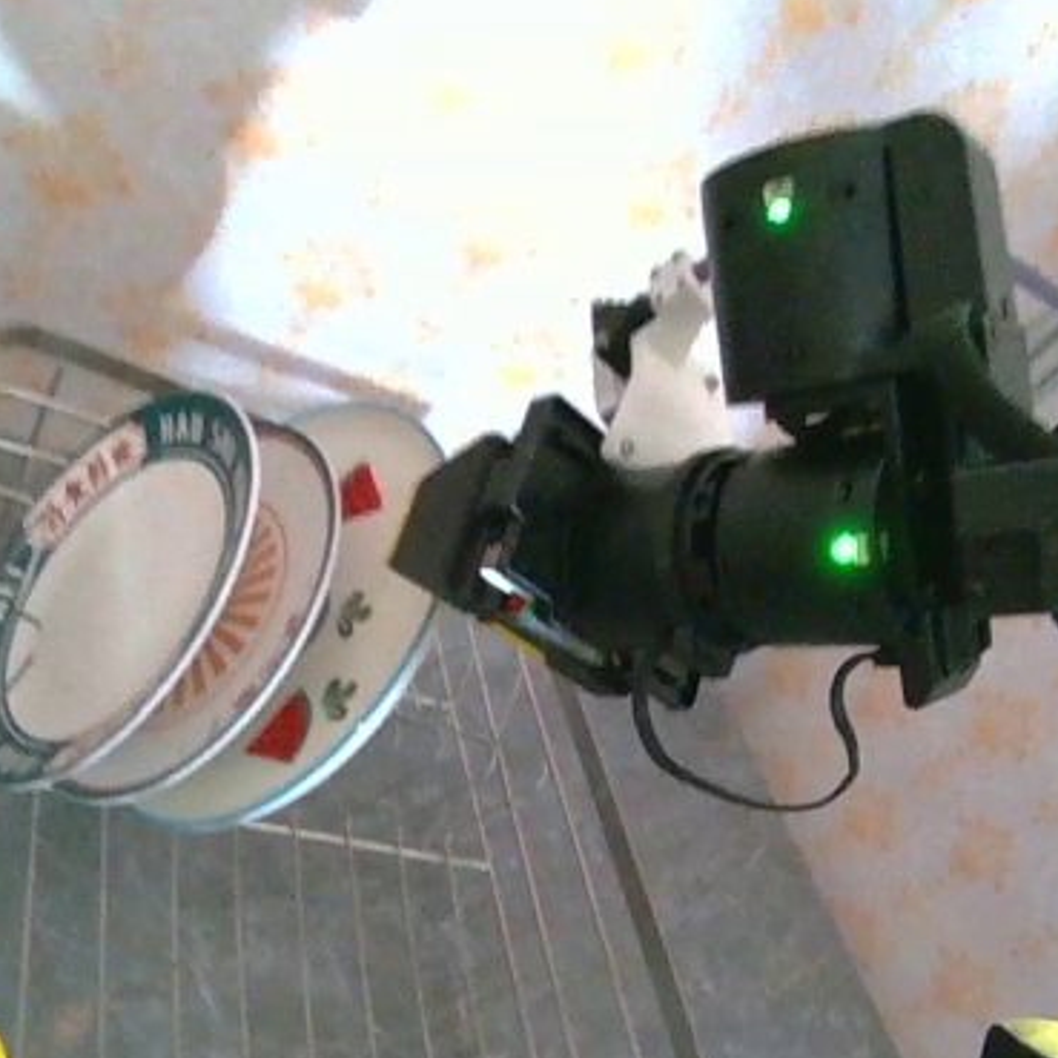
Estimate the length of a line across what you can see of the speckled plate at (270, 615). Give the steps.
Real size ≈ 15.4 cm
Edge pixels: (139, 795), (323, 455)
Size in pixels = √((323 - 139)² + (795 - 455)²) = 387 px
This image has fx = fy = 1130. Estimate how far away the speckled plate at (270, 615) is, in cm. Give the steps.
Distance = focal length × real size / size in pixels = 1130 × 15.4 / 387 = 45.0 cm
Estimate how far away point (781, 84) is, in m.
0.593
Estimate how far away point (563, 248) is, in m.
0.638
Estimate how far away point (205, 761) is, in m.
0.419
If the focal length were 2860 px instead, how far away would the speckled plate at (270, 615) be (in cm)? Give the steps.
Distance = focal length × real size / size in pixels = 2860 × 15.4 / 387 = 113.8 cm
